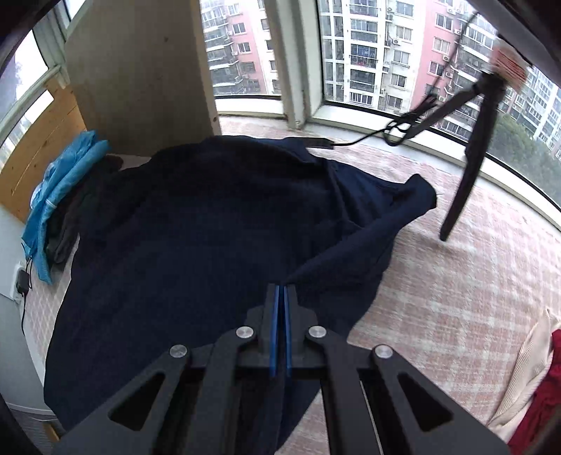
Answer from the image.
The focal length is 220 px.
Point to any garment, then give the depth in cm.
<196, 224>, 22cm

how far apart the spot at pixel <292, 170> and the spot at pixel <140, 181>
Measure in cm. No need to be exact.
Around 22cm

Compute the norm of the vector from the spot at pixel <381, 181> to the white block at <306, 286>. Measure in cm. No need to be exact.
Not in view

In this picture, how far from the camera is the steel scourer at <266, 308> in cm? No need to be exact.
Not in the image

